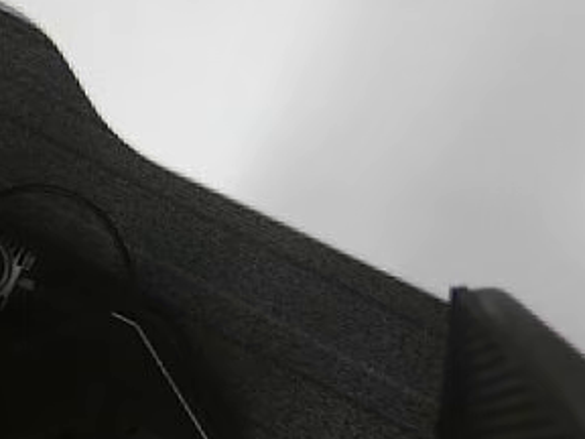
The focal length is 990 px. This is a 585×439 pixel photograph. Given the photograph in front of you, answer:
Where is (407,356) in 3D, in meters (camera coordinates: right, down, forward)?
(0.104, 0.124, 0.931)

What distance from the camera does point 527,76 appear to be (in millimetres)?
302

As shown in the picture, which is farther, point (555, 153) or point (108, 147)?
point (108, 147)

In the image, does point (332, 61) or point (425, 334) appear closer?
point (332, 61)

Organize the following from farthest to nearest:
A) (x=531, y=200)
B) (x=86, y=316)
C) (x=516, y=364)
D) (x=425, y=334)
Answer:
(x=425, y=334)
(x=86, y=316)
(x=531, y=200)
(x=516, y=364)

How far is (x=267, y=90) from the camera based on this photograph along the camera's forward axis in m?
0.304

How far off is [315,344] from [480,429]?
0.830 m

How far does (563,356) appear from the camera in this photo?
103 mm

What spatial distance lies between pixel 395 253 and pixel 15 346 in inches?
22.39

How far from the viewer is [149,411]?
2.774 feet

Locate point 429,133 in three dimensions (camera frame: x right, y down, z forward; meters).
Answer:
(0.041, -0.026, 0.302)

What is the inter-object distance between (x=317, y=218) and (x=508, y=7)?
3.36 inches

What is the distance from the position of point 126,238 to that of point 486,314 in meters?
0.852

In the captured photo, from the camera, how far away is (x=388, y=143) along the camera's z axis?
0.991ft

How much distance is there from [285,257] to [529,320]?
824mm

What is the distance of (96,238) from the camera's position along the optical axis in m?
0.946

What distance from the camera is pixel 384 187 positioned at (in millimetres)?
302

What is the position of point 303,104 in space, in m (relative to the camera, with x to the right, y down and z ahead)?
(0.003, -0.035, 0.303)

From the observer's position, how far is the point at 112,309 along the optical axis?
2.826 ft

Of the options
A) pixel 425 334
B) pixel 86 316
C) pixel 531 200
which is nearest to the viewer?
pixel 531 200

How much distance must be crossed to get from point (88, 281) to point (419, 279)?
2.103 feet

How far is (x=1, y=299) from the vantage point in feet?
2.654

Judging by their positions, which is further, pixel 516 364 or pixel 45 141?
pixel 45 141
